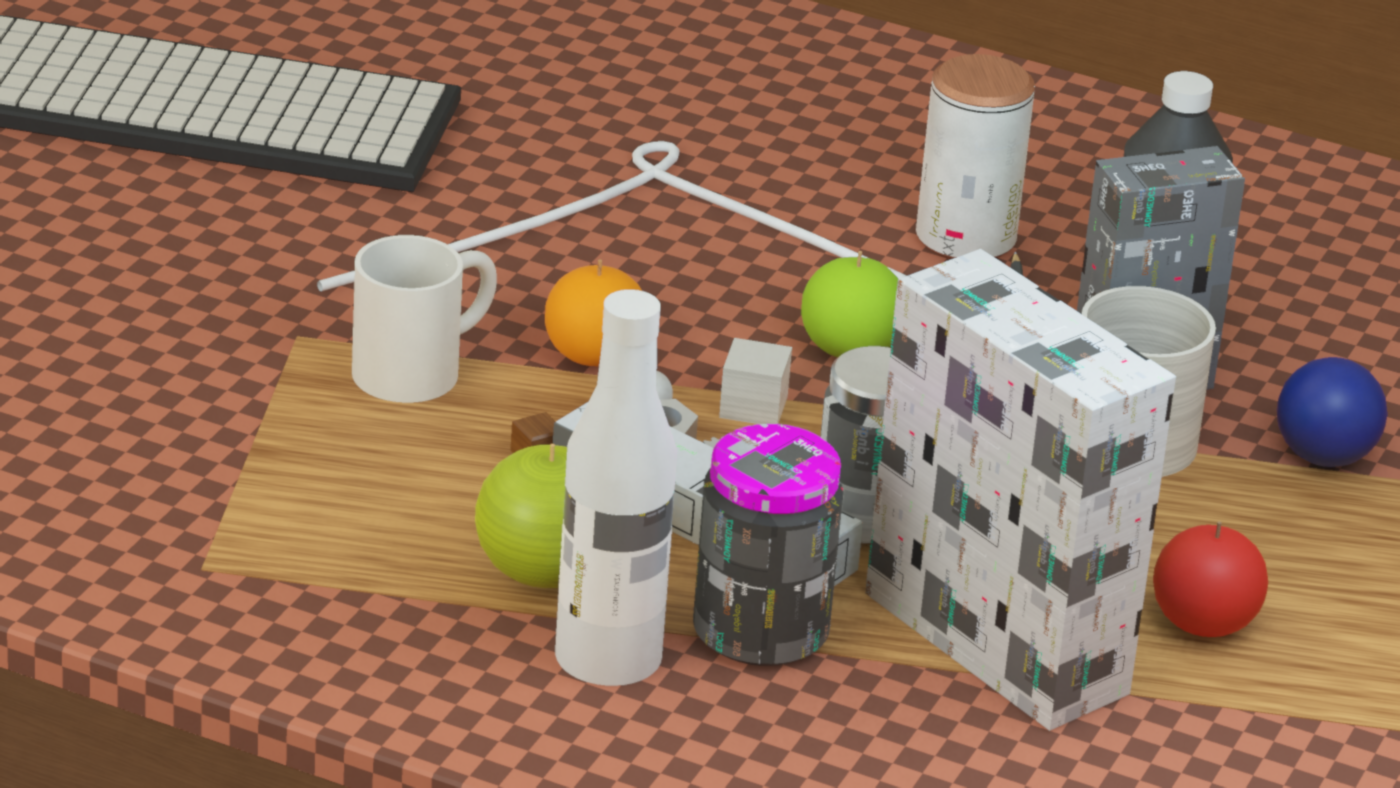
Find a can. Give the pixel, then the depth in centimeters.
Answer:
(975, 156), 288.5 centimeters

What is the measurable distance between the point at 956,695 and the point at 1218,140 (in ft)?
1.551

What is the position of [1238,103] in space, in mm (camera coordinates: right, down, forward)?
(613, -331, 5133)

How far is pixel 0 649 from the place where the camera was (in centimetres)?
253.2

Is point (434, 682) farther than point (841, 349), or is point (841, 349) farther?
point (841, 349)

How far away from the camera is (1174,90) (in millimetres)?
2798

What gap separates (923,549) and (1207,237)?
331 millimetres

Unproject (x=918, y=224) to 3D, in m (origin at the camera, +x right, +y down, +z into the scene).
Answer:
(0.143, -0.111, 2.943)

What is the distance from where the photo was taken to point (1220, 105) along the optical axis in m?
5.126

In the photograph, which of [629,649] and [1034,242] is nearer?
[629,649]

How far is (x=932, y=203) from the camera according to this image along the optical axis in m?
2.918

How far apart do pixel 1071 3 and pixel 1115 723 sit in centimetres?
287.7

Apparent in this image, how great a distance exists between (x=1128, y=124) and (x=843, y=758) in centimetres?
76.8

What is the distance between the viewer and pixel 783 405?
276.5 cm

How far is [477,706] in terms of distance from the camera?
2492mm

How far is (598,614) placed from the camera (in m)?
2.490

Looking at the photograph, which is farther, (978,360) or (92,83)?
(92,83)

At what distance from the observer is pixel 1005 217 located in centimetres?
291.8
